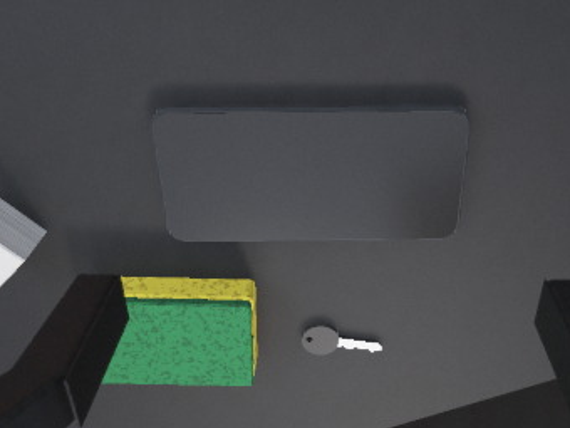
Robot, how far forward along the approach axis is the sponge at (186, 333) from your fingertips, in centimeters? 13.7 centimetres.
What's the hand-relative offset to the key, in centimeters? 0.3 centimetres left; 15.9 centimetres down; 15.9 centimetres forward.
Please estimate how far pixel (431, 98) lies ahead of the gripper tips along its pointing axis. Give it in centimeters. 16.7 centimetres.
